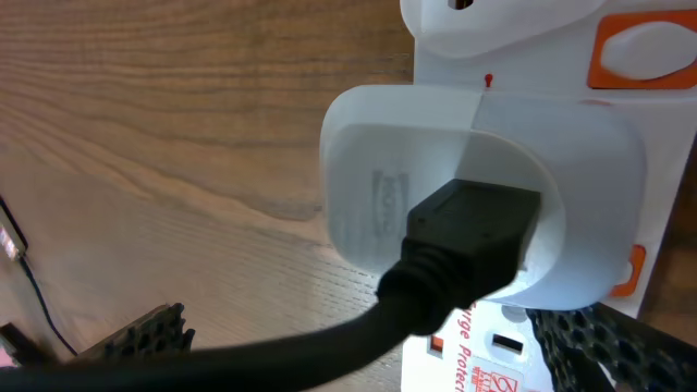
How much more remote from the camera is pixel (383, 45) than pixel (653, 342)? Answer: 6.7 cm.
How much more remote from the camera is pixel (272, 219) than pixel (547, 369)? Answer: 10.9 cm.
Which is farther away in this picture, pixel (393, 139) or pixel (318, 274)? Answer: Pixel (318, 274).
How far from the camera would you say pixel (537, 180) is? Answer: 6.2 cm.
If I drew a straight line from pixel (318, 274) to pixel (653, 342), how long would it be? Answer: 14.2 cm.
